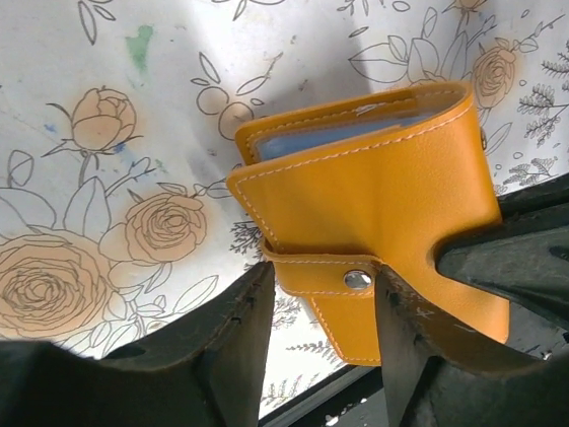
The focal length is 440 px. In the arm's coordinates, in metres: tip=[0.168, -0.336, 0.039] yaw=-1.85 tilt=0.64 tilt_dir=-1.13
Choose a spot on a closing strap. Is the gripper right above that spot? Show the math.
Closing strap: at (317, 272)
Going straight down, the gripper lands at: (322, 272)
Offset right in the image ≈ -0.001 m
Offset up in the image ≈ 0.000 m
Image right, in the arm's axes = (cos(yaw), sin(yaw)) = (cos(-1.85), sin(-1.85)) = (-0.276, -0.961)
Image up, in the arm's axes = (-sin(yaw), cos(yaw)) = (0.961, -0.276)
Move = offset right · image right + offset up · image up = -0.001 · (-0.276, -0.961) + 0.000 · (0.961, -0.276) = (0.000, 0.001) m
New position = tip + move = (0.168, -0.336) + (0.000, 0.001) = (0.168, -0.335) m
Distance to move = √(0.000² + 0.001²) = 0.001 m
Lined up (within 0.02 m)? 0.001 < 0.02, so yes
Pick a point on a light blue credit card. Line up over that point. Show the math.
Light blue credit card: at (333, 135)
Going straight down, the gripper lands at: (322, 272)
Offset right in the image ≈ 0.004 m
Offset up in the image ≈ 0.048 m
Image right, in the arm's axes = (cos(yaw), sin(yaw)) = (cos(-1.85), sin(-1.85)) = (-0.276, -0.961)
Image up, in the arm's axes = (-sin(yaw), cos(yaw)) = (0.961, -0.276)
Move = offset right · image right + offset up · image up = 0.004 · (-0.276, -0.961) + 0.048 · (0.961, -0.276) = (0.045, -0.017) m
New position = tip + move = (0.168, -0.336) + (0.045, -0.017) = (0.213, -0.353) m
Distance to move = √(0.045² + (-0.017)²) = 0.048 m
Lined up already (within 0.02 m)? 0.048 ≥ 0.02, so no
